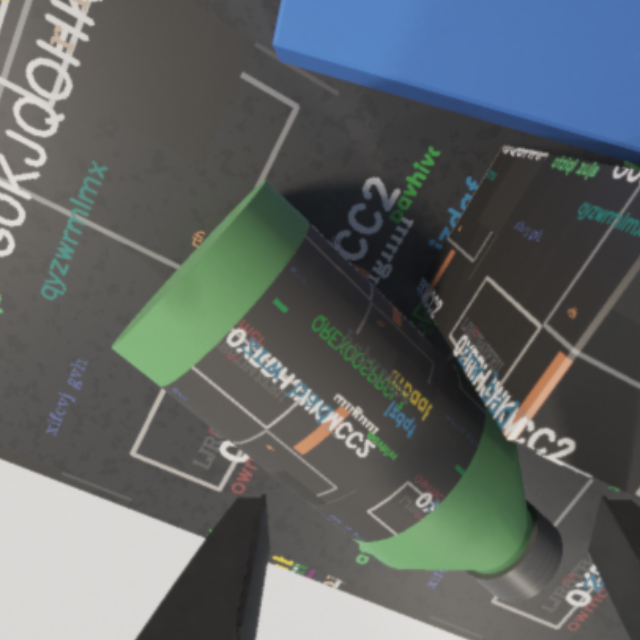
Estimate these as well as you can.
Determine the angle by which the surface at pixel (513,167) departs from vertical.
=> 0°
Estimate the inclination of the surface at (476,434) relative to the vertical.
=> 38°
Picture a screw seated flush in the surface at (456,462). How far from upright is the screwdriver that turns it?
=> 31°
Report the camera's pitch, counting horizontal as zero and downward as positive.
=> 70°
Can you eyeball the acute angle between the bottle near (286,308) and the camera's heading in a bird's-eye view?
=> 40°
